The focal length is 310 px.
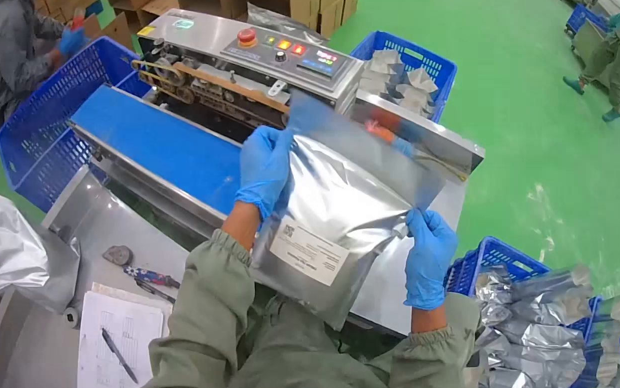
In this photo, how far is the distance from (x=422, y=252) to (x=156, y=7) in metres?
2.045

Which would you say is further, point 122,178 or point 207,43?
point 122,178

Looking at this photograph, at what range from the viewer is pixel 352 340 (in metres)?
0.955

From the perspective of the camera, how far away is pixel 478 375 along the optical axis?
0.628 m

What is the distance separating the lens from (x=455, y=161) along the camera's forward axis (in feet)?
2.532

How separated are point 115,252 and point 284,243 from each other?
0.458 m

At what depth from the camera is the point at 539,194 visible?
1240mm

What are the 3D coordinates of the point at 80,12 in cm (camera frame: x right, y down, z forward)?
(-102.1, -79.6, 88.2)

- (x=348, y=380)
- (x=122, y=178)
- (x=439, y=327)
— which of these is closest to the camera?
(x=439, y=327)

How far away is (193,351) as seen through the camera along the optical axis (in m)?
0.303

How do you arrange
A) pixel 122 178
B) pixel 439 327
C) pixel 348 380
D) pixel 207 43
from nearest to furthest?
1. pixel 439 327
2. pixel 348 380
3. pixel 207 43
4. pixel 122 178

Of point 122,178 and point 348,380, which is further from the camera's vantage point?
point 122,178

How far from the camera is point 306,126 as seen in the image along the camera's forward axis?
0.416 meters

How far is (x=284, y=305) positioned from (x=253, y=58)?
1.820ft

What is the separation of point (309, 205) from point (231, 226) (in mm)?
104

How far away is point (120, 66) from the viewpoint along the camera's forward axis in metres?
0.899

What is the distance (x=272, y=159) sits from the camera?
393mm

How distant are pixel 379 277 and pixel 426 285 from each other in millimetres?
282

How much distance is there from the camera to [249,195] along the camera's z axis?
0.381 m

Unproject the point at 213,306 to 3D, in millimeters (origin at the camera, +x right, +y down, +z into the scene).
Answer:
(-118, 133, 339)

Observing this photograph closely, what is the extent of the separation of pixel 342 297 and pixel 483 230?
3.693 feet

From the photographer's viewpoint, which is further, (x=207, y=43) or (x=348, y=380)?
(x=207, y=43)

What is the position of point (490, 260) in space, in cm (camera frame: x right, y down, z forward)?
(57.2, 21.0, 83.8)
